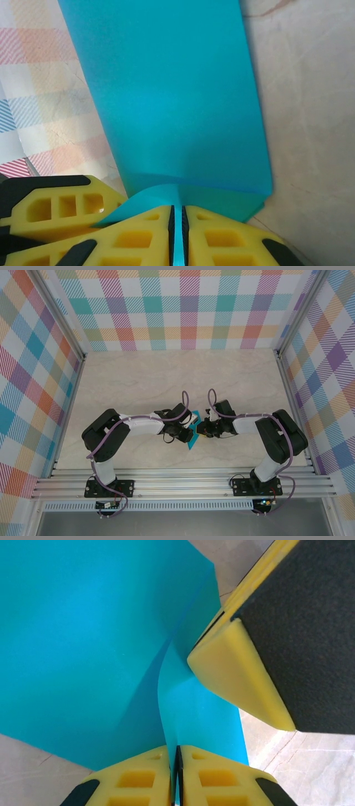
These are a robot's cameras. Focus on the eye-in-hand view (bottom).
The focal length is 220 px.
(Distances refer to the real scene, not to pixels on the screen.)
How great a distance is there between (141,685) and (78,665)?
0.02 metres

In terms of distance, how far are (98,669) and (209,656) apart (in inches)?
1.64

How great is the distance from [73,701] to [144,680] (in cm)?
2.7

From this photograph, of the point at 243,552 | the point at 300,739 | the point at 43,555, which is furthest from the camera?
the point at 300,739

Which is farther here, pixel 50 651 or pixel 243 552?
pixel 243 552

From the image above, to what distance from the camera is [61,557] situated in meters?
0.07

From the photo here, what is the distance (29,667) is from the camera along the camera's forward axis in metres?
0.07

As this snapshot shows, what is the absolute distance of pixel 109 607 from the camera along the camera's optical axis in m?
0.08

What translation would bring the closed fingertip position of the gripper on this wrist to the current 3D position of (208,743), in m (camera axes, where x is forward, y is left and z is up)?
(0.005, -0.015, 0.004)

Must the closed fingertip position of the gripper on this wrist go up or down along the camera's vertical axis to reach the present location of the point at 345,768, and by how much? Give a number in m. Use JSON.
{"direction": "down", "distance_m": 0.024}

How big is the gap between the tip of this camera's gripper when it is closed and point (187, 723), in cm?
1.5

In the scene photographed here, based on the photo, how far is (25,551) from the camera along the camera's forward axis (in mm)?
70

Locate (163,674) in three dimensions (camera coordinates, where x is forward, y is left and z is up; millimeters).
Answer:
(89, 5, 0)

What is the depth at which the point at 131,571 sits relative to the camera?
0.08 metres

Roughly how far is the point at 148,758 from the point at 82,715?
0.096 feet

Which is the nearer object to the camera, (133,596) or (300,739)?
(133,596)

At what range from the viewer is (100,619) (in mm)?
80

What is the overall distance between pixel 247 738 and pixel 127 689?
0.210 ft

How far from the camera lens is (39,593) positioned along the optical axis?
2.85 inches

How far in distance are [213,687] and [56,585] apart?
0.214 ft

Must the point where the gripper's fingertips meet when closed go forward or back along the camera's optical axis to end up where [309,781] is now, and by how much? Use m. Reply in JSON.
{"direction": "forward", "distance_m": 0.032}

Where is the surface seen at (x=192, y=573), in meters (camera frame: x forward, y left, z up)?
(0.091, -0.008, 0.042)

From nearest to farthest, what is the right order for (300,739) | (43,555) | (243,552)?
1. (43,555)
2. (243,552)
3. (300,739)

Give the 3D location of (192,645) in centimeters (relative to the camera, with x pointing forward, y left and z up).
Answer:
(9.2, -0.8, 1.2)

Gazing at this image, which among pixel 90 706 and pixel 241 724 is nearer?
pixel 90 706

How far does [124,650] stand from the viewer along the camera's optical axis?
8.3 centimetres

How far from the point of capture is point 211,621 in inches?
3.68
